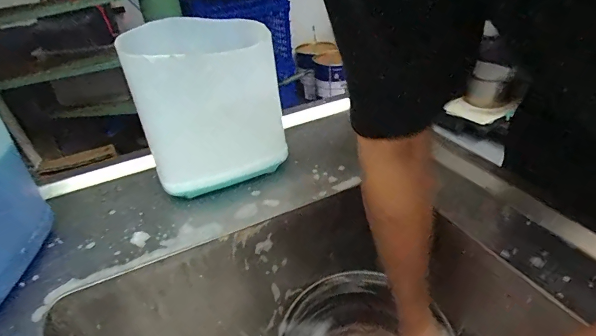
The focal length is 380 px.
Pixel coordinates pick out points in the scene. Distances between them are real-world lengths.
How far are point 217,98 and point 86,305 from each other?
0.959 feet

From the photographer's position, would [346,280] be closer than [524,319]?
No

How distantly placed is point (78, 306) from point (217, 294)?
173mm

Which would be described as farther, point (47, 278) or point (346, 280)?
point (346, 280)

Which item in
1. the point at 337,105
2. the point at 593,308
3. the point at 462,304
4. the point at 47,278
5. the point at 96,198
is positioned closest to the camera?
the point at 593,308

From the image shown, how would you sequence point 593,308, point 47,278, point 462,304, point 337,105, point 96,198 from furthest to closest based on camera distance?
point 337,105, point 96,198, point 462,304, point 47,278, point 593,308

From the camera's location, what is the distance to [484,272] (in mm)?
518

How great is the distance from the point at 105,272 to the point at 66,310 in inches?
2.29

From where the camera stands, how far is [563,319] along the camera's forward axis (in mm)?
455

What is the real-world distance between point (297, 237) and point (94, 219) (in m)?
0.287

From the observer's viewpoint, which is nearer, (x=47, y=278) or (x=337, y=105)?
(x=47, y=278)

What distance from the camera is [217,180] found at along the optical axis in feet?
1.720

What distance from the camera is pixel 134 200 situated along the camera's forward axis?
21.92 inches

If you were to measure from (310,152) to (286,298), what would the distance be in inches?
9.19

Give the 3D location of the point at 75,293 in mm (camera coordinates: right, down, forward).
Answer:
(-255, 143, 426)

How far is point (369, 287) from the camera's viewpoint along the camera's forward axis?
633 mm

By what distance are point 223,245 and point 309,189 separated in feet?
0.473

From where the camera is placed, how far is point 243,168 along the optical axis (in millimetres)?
531

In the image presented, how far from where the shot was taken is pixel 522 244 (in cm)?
41.5

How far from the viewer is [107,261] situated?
45.6cm

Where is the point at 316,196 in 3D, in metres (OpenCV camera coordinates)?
(0.025, 0.039, 0.530)

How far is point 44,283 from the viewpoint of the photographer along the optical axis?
0.435m

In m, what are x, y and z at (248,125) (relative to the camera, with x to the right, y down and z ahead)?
(-0.068, -0.058, 0.514)
